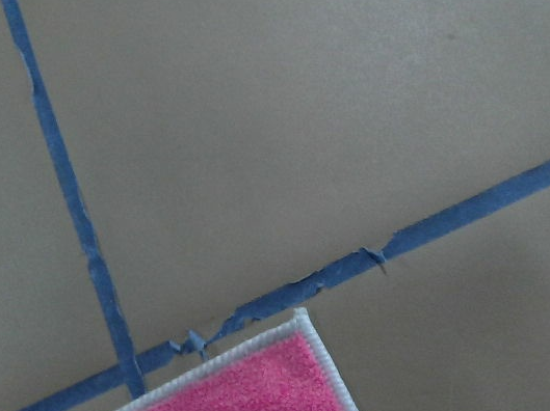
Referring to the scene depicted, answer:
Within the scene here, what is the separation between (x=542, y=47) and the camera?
212 mm

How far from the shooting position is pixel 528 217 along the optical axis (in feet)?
0.657

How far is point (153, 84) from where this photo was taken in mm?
264

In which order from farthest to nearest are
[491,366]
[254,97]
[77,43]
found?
[77,43], [254,97], [491,366]

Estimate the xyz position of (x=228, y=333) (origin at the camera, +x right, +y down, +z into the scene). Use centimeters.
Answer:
(-2.2, 6.0, 22.5)

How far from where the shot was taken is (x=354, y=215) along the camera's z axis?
22.1 centimetres

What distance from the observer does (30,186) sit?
272 millimetres

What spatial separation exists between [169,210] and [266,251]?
56 millimetres

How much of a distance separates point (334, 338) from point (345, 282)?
2.5 cm

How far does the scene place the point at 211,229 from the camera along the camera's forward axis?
23.8 centimetres

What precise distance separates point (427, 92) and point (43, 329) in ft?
0.742

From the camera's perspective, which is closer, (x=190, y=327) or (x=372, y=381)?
(x=372, y=381)

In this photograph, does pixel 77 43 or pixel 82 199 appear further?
pixel 77 43

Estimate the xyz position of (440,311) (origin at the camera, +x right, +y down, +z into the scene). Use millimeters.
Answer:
(71, 46, 202)

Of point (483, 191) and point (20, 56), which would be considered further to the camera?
point (20, 56)

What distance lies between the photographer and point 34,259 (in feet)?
0.861

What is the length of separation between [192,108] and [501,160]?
15.3 centimetres

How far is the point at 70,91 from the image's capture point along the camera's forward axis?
0.911ft

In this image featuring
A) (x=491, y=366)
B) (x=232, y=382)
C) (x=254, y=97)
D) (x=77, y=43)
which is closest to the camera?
(x=491, y=366)

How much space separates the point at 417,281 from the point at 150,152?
150mm

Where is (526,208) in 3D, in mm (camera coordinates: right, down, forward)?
(107, 1, 201)

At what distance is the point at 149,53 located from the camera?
268 millimetres

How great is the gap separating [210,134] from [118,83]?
0.214ft
